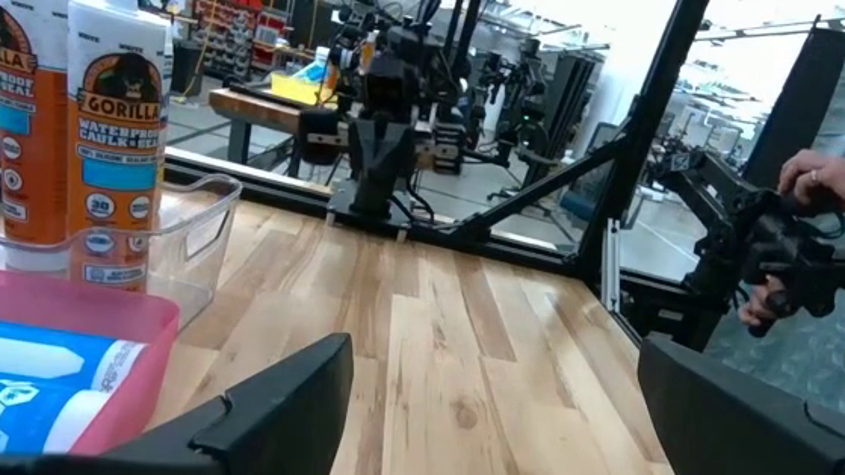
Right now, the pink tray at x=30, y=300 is 337 millimetres from the gripper tips.
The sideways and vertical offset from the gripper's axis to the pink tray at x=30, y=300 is 278 millimetres to the left and 61 millimetres down.
